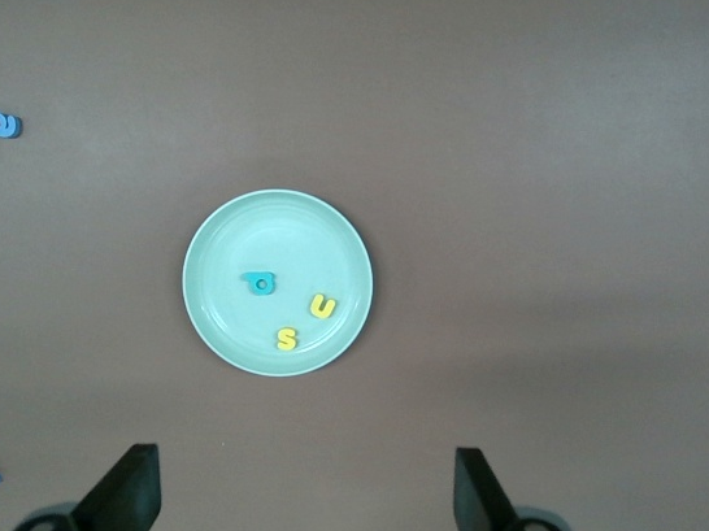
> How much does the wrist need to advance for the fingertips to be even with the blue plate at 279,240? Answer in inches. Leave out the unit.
15.2
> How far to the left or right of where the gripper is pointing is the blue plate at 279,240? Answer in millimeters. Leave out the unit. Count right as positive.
-55
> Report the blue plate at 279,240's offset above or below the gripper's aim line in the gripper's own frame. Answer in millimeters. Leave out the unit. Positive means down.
-53
